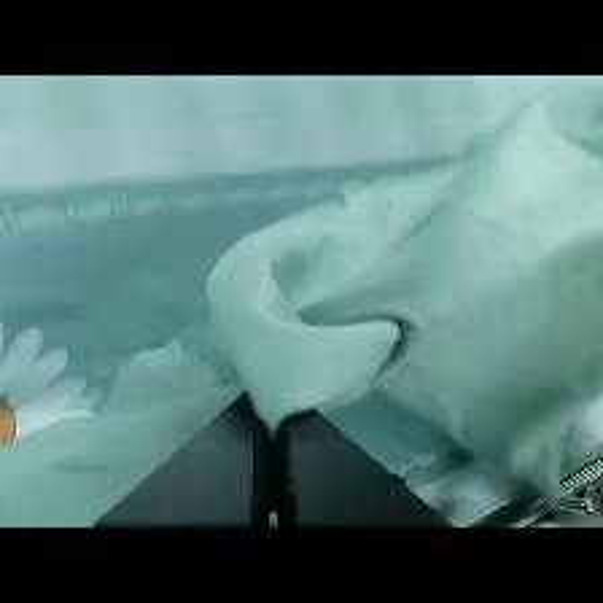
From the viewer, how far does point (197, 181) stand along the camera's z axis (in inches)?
17.51

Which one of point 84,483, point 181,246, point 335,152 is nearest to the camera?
point 84,483

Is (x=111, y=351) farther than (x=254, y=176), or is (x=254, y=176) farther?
(x=254, y=176)

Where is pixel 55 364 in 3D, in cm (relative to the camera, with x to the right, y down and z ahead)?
(-12.8, 3.0, 36.6)

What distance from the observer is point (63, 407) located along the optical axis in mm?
363

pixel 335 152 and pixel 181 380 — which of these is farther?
pixel 335 152

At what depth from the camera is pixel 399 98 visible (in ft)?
1.896

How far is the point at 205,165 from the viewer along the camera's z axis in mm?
452

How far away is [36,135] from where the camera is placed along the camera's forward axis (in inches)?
15.46

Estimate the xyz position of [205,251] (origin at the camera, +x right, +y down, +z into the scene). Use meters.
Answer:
(-0.051, -0.041, 0.436)

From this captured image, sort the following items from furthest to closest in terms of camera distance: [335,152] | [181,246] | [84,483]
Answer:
[335,152], [181,246], [84,483]

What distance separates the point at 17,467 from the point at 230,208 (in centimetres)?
21.7

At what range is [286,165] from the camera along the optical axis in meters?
0.490

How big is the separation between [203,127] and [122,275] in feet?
0.429

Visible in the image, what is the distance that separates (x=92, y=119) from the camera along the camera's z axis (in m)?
0.415

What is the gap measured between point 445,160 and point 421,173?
37 millimetres

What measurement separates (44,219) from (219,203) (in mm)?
121

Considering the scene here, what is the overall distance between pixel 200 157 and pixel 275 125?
0.077 metres

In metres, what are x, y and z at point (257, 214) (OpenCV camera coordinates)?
(-0.017, -0.071, 0.466)

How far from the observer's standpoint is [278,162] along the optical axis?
48.7 centimetres

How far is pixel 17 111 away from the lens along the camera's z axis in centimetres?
39.0

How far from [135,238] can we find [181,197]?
0.152 ft
